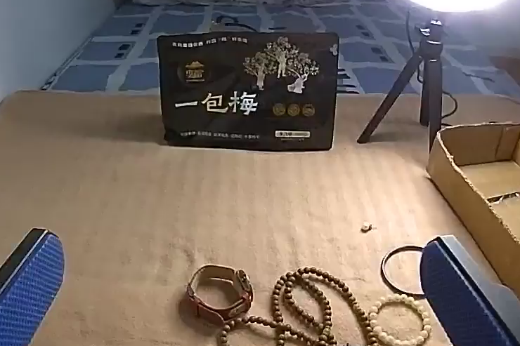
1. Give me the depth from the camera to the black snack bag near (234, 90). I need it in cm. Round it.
58
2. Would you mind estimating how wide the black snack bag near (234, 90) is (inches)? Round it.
6
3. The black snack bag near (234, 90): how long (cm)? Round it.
24
